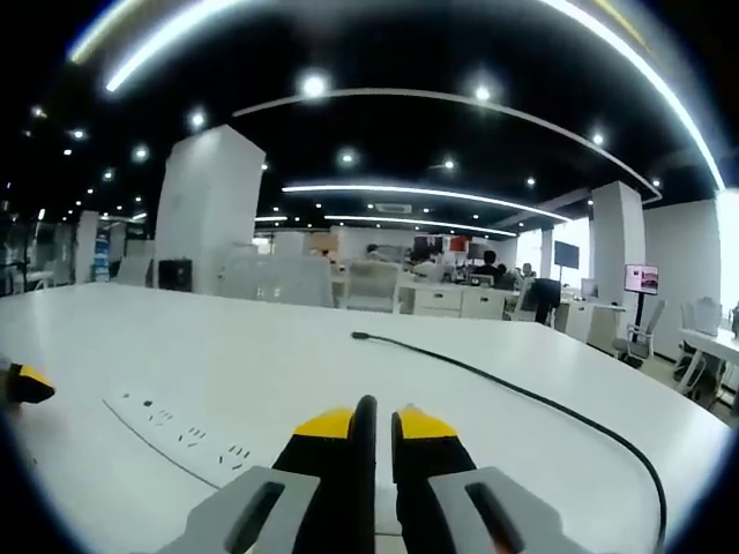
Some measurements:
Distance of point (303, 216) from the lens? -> 511.0 cm
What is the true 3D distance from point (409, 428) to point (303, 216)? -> 554.5 cm
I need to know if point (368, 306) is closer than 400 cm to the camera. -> yep
